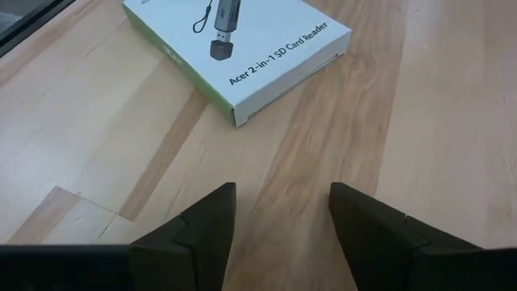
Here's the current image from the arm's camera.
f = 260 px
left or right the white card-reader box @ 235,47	left
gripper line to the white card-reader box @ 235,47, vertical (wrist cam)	5.6 centimetres up
